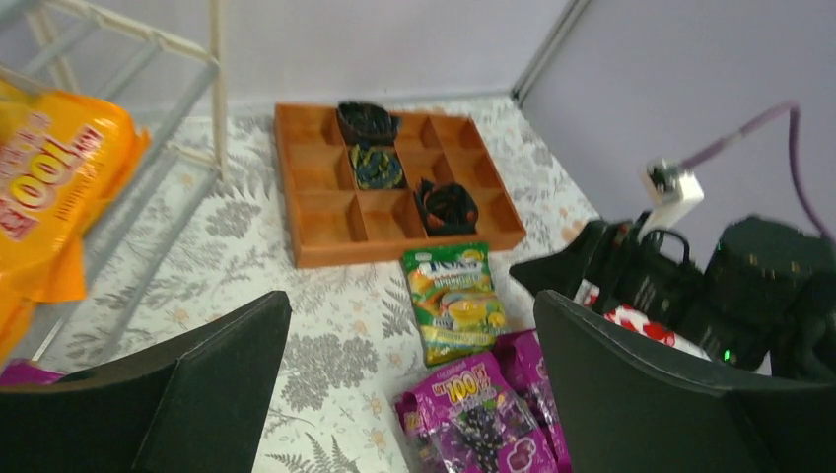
which way from the green candy bag at <456, 305> is the gripper in the image, left or right? Answer: left
Looking across the image horizontally, which side of the gripper fingers is the purple bag at <486, 436> on? Answer: right
Would the fingertips end up beyond the purple bag at <486, 436> if the gripper moved forward exactly 4 centimetres? Answer: no
The purple bag at <486, 436> is the goal: which vertical direction on screen gets the green candy bag at <456, 305> there? Answer: down
